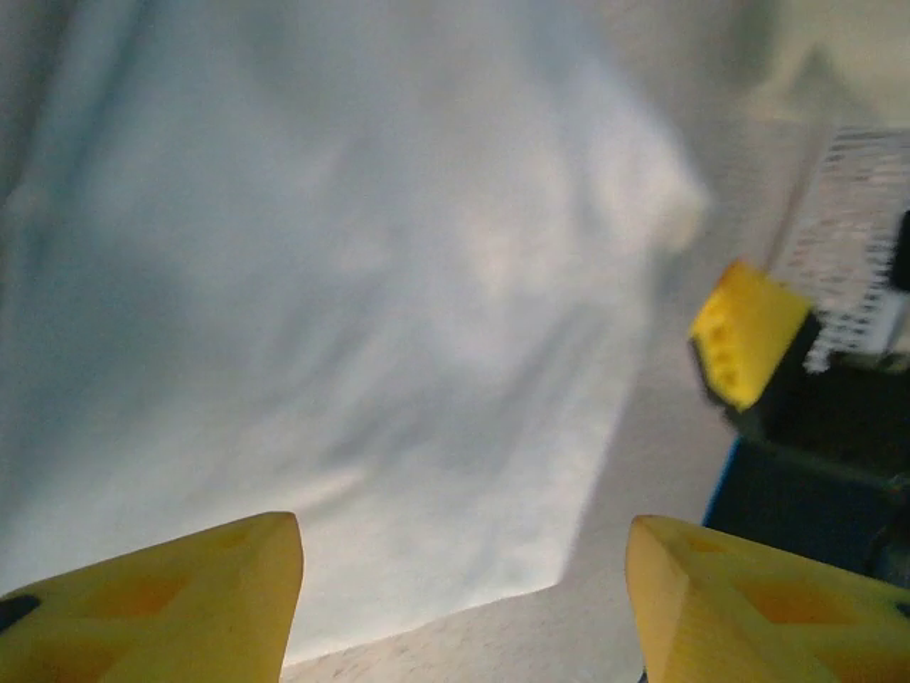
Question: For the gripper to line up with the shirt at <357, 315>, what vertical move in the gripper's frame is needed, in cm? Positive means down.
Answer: -0.1

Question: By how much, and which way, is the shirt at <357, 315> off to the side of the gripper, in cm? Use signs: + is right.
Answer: -3.3

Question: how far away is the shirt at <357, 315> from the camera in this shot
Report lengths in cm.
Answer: 17.4

